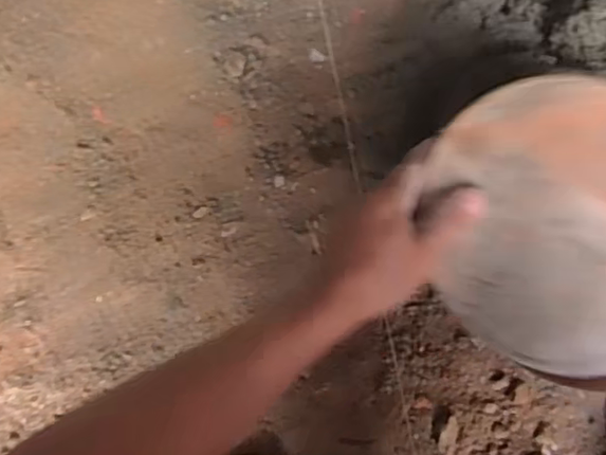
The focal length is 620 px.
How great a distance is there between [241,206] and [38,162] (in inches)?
7.87

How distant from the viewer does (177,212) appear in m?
0.636

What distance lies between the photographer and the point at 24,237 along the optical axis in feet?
2.118

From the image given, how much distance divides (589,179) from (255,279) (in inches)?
14.40

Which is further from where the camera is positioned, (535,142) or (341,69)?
(341,69)

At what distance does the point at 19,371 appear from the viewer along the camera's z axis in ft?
2.136

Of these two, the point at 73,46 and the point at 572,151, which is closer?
the point at 572,151

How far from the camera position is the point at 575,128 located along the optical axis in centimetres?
36.0

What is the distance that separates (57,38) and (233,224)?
0.253 meters

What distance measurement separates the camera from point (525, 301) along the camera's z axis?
38.9cm

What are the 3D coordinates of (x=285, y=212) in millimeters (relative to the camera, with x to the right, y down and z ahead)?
(-15, -17, 638)

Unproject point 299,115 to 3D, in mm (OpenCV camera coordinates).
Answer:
(-1, -117, 644)

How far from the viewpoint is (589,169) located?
360 mm

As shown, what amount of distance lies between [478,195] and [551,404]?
343 mm

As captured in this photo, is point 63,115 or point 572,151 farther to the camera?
point 63,115

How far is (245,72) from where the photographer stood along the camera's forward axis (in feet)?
2.058

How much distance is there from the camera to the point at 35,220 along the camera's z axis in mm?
646

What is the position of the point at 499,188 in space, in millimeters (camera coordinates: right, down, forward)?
(129, -25, 390)

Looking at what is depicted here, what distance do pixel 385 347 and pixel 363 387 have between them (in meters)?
0.046

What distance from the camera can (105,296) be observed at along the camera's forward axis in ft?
2.116

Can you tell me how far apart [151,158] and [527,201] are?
393mm
